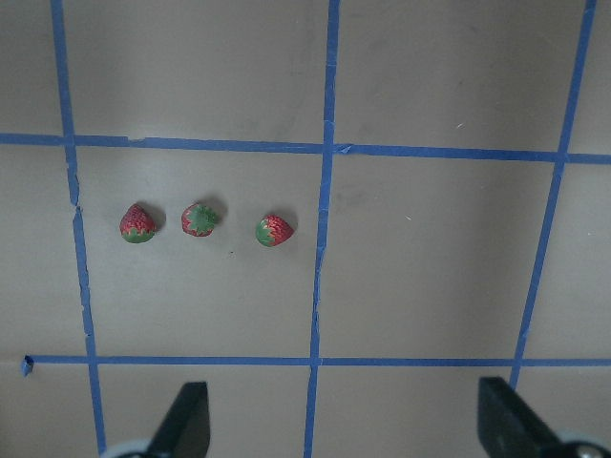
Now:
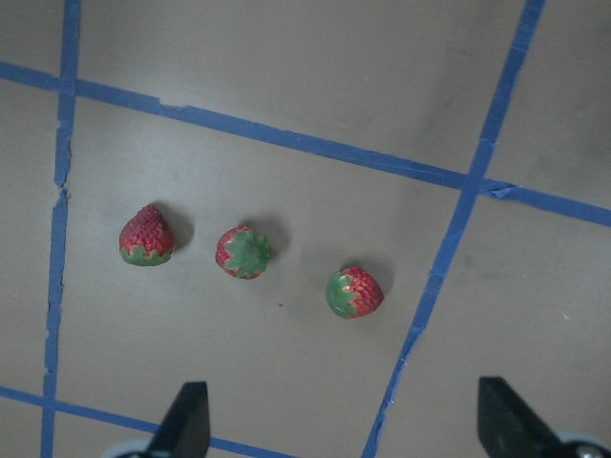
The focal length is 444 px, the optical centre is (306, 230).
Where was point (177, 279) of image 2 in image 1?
[161, 249]
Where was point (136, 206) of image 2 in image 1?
[126, 207]
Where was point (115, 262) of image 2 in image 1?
[119, 247]
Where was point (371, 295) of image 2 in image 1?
[281, 227]
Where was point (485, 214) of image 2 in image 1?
[340, 165]
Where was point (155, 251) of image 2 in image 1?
[143, 229]
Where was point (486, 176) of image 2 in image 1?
[334, 142]
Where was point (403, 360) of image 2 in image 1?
[318, 270]
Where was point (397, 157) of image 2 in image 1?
[279, 142]
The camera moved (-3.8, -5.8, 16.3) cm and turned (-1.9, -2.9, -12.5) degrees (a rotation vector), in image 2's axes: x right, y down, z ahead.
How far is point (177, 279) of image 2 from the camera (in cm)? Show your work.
In image 1: (161, 249)
Lens distortion: small
Corrected for the turn = (161, 249) rotated by (1.9, 2.9, 12.5) degrees = (186, 205)
Shift in y = 205 - 279 = -74 px
Pixels from centre = 205 - 230 = -25 px
Depth = (focal length * move down - pixels from centre * move ahead) / shift = (444 * (-5.8) - (-25) * 16.3) / (-74) = (-2575.2 - (-407.5)) / (-74) = -2167.7 / (-74) = 29.3 cm
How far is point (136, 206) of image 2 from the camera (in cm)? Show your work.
In image 1: (126, 207)
Lens distortion: small
Corrected for the turn = (126, 207) rotated by (1.9, 2.9, 12.5) degrees = (162, 157)
Shift in y = 157 - 206 = -49 px
Pixels from centre = 157 - 230 = -73 px
Depth = (focal length * move down - pixels from centre * move ahead) / shift = (444 * (-5.8) - (-73) * 16.3) / (-49) = (-2575.2 - (-1189.9)) / (-49) = -1385.3 / (-49) = 28.3 cm
